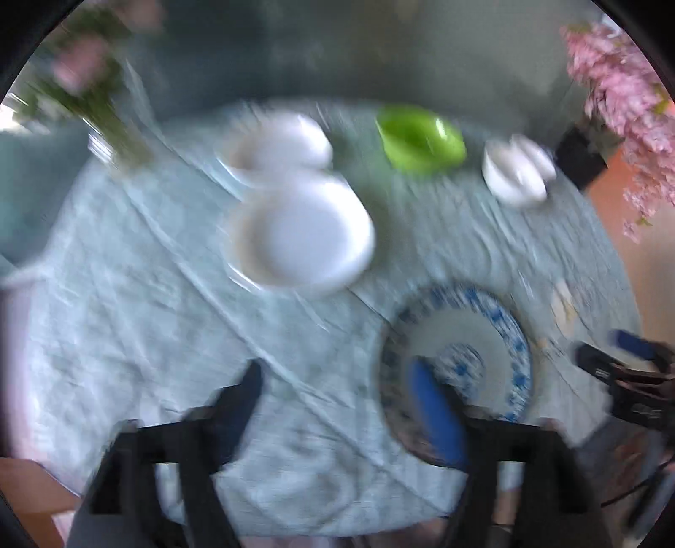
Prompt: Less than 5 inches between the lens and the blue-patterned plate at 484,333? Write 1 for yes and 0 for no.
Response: 0

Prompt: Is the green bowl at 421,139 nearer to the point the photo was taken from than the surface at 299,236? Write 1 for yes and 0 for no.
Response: 0

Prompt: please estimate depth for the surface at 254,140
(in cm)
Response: The surface at 254,140 sits about 33.3 centimetres away.

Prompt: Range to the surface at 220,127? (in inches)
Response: Close to 13.4 inches.

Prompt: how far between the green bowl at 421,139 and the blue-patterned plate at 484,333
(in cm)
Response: Best guess: 29.2 centimetres.

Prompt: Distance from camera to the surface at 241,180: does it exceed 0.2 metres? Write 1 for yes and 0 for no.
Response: 1

